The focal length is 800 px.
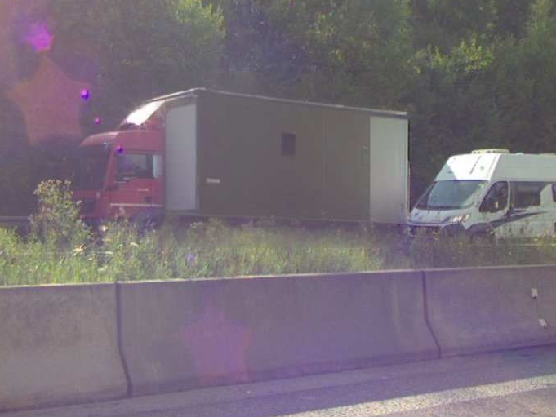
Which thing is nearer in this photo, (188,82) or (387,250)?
(387,250)

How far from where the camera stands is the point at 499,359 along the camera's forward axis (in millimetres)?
8054

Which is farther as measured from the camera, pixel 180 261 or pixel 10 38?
pixel 10 38

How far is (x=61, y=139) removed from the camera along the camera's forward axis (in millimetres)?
28113

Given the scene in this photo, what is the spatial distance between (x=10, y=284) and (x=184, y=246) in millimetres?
2204

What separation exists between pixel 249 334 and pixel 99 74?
2361cm

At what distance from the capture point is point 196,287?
6.79 meters

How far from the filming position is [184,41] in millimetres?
31229

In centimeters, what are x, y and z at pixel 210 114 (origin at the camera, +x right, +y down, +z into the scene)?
(-182, -236, 2097)

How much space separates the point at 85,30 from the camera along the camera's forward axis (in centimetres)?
2887

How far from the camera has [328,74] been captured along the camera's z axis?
34436mm

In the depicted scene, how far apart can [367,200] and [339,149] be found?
184 cm

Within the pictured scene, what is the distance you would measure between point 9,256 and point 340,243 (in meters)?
4.04

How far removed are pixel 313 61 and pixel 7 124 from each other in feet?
45.7

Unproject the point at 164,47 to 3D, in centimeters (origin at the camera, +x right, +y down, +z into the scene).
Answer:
(-439, -595, 3050)

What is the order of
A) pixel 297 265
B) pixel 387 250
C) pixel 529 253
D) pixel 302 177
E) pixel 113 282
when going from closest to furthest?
pixel 113 282 → pixel 297 265 → pixel 387 250 → pixel 529 253 → pixel 302 177

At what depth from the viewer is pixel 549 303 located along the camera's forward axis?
9808mm

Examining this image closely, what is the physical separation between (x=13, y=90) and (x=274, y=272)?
2263 cm

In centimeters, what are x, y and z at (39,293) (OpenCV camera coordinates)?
(-179, 61, 585)

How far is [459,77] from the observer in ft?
155

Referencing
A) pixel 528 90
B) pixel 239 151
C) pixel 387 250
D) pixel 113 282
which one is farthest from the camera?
pixel 528 90

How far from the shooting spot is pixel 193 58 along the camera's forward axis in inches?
1230

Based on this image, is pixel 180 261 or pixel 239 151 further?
pixel 239 151
